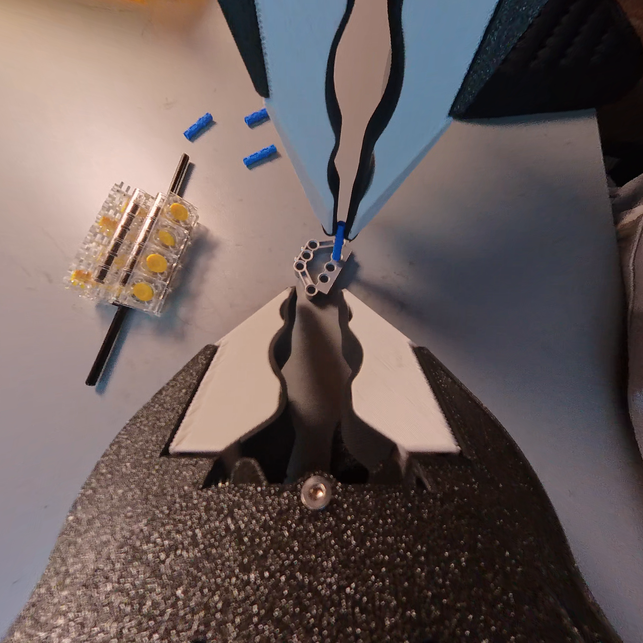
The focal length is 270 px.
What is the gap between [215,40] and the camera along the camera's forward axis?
0.214m

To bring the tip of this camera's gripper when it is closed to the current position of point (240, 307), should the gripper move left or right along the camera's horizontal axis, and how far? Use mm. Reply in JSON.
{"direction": "left", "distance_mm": 47}

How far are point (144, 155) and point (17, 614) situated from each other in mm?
249

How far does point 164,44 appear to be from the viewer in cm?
21.1

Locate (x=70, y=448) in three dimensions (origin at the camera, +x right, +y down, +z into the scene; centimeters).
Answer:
(-12.6, 6.4, 13.5)

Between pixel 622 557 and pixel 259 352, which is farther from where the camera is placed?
pixel 622 557

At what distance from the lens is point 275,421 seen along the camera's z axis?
0.070m

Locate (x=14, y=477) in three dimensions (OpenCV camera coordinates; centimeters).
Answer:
(-14.9, 7.5, 13.1)

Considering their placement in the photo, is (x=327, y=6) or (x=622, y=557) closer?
(x=327, y=6)

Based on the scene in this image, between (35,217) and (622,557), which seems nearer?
(622,557)

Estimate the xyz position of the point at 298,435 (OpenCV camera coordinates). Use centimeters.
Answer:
(-1.2, 6.0, 14.1)

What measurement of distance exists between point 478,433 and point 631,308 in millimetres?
169

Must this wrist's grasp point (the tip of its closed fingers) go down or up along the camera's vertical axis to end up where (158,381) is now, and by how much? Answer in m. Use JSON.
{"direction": "down", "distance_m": 0.047}

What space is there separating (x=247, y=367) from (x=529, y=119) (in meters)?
0.272

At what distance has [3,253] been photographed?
0.161 meters

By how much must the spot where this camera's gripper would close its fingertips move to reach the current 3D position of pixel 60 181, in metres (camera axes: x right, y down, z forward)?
(-0.170, -0.077, 0.023)

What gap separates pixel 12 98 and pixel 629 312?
0.428 m

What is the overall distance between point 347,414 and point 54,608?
6.6 cm

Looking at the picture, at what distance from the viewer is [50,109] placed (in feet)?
0.624

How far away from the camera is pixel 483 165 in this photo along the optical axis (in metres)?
0.191

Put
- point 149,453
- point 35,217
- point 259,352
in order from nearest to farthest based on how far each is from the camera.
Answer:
point 149,453, point 259,352, point 35,217

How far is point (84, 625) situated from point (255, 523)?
0.024m

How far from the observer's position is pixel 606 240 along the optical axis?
177 millimetres

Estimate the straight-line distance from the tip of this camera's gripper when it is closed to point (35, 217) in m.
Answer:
0.186

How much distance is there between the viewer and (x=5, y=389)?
0.141 metres

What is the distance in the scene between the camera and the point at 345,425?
0.082 m

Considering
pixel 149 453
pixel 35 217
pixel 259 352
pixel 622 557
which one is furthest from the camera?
pixel 35 217
